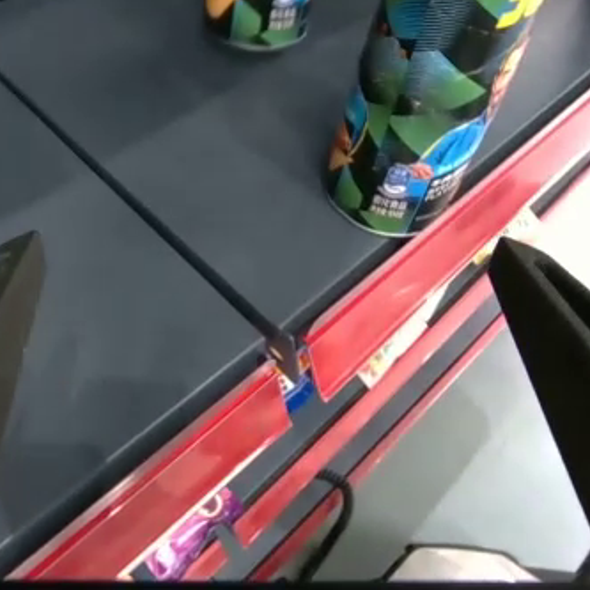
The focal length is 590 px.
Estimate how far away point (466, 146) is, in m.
0.26
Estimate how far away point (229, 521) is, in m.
0.60
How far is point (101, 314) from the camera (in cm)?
26.4
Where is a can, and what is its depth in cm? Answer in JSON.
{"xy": [443, 52], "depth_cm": 22.3}
